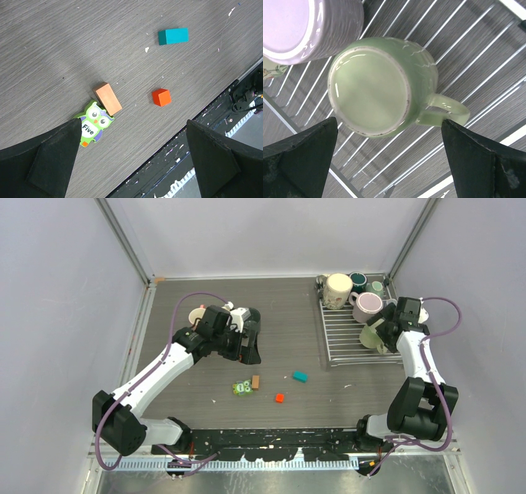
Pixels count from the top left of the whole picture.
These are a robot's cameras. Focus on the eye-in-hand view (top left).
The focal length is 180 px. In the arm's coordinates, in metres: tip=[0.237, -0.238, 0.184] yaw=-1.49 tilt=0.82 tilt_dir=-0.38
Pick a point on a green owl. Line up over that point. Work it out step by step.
Green owl: at (92, 123)
Where the gripper would land: (92, 96)
Offset right in the image ≈ -0.002 m
Offset up in the image ≈ -0.042 m
Image right, in the arm's axes = (cos(yaw), sin(yaw)) = (cos(-1.49), sin(-1.49)) = (0.081, -0.997)
Image up, in the arm's axes = (-sin(yaw), cos(yaw)) = (0.997, 0.081)
Move = offset right * image right + offset up * image up = -0.002 * (0.081, -0.997) + (-0.042) * (0.997, 0.081) = (-0.042, -0.001) m
Target = tip + move = (0.237, -0.238) + (-0.042, -0.001) = (0.195, -0.239) m
Distance to move = sqrt((-0.042)^2 + (-0.001)^2) = 0.042 m
Lined up before moving (within 0.02 m)? 0.042 >= 0.02, so no
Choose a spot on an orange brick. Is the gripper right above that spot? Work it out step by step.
Orange brick: at (107, 98)
Where the gripper would land: (92, 96)
Offset right in the image ≈ 0.020 m
Offset up in the image ≈ -0.001 m
Image right, in the arm's axes = (cos(yaw), sin(yaw)) = (cos(-1.49), sin(-1.49)) = (0.081, -0.997)
Image up, in the arm's axes = (-sin(yaw), cos(yaw)) = (0.997, 0.081)
Move = offset right * image right + offset up * image up = 0.020 * (0.081, -0.997) + (-0.001) * (0.997, 0.081) = (0.001, -0.020) m
Target = tip + move = (0.237, -0.238) + (0.001, -0.020) = (0.238, -0.258) m
Distance to move = sqrt(0.001^2 + (-0.020)^2) = 0.02002 m
Lined up (within 0.02 m)? 0.02002 >= 0.02, so no
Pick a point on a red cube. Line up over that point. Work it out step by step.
Red cube: at (161, 97)
Where the gripper would land: (92, 96)
Offset right in the image ≈ 0.123 m
Offset up in the image ≈ -0.006 m
Image right, in the arm's axes = (cos(yaw), sin(yaw)) = (cos(-1.49), sin(-1.49)) = (0.081, -0.997)
Image up, in the arm's axes = (-sin(yaw), cos(yaw)) = (0.997, 0.081)
Move = offset right * image right + offset up * image up = 0.123 * (0.081, -0.997) + (-0.006) * (0.997, 0.081) = (0.004, -0.123) m
Target = tip + move = (0.237, -0.238) + (0.004, -0.123) = (0.241, -0.361) m
Distance to move = sqrt(0.004^2 + (-0.123)^2) = 0.123 m
Lined up before moving (within 0.02 m)? 0.123 >= 0.02, so no
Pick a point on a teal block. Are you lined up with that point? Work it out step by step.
Teal block: at (173, 36)
Where the gripper would land: (92, 96)
Offset right in the image ≈ 0.142 m
Offset up in the image ≈ 0.104 m
Image right, in the arm's axes = (cos(yaw), sin(yaw)) = (cos(-1.49), sin(-1.49)) = (0.081, -0.997)
Image up, in the arm's axes = (-sin(yaw), cos(yaw)) = (0.997, 0.081)
Move = offset right * image right + offset up * image up = 0.142 * (0.081, -0.997) + 0.104 * (0.997, 0.081) = (0.115, -0.133) m
Target = tip + move = (0.237, -0.238) + (0.115, -0.133) = (0.352, -0.371) m
Distance to move = sqrt(0.115^2 + (-0.133)^2) = 0.176 m
Lined up (within 0.02 m)? 0.176 >= 0.02, so no
